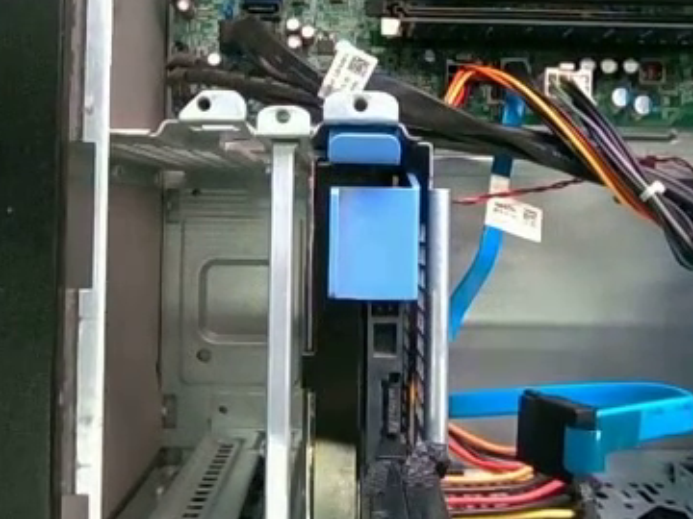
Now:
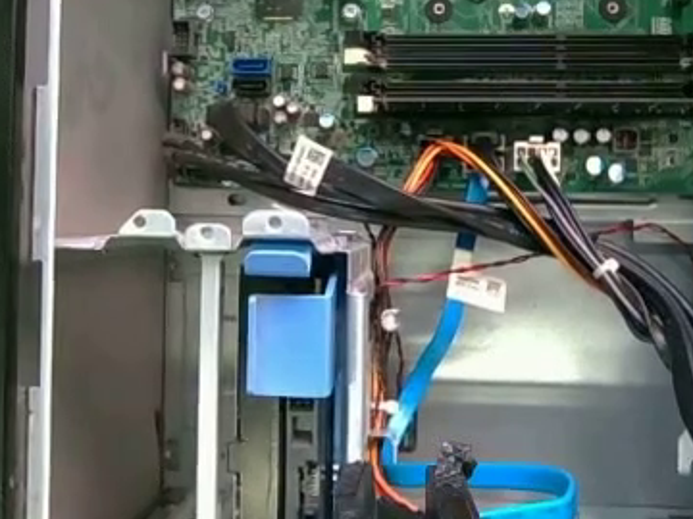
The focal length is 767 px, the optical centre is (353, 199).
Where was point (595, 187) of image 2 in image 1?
[618, 121]
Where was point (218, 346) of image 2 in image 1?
[291, 246]
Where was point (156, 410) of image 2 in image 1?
[156, 359]
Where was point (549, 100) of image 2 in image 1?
[582, 25]
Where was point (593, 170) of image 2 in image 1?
[619, 101]
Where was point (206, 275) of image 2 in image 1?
[278, 167]
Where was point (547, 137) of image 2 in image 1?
[576, 65]
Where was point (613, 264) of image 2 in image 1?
[659, 186]
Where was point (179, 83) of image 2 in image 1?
[184, 4]
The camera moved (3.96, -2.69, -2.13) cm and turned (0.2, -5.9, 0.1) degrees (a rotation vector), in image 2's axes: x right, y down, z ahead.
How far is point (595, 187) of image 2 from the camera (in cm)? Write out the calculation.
Same point in image 1: (618, 121)
Lens distortion: small
Corrected for the turn = (618, 121) rotated by (-0.2, 5.9, -0.1) degrees = (710, 120)
Parallax in x = 710 - 595 = 115 px
Pixels from centre = 710 - 353 = 357 px
Depth = (focal length * move right - pixels from centre * move ahead) / parallax = (767 * 3.96 - 357 * (-2.13)) / 115 = (3037.32 - (-760.41)) / 115 = 3797.73 / 115 = 33.0 cm
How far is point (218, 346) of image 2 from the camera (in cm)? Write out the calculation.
Same point in image 1: (291, 246)
Lens distortion: small
Corrected for the turn = (291, 246) rotated by (-0.2, 5.9, -0.1) degrees = (370, 249)
Parallax in x = 370 - 218 = 152 px
Pixels from centre = 370 - 353 = 17 px
Depth = (focal length * move right - pixels from centre * move ahead) / parallax = (767 * 3.96 - 17 * (-2.13)) / 152 = (3037.32 - (-36.21)) / 152 = 3073.53 / 152 = 20.2 cm
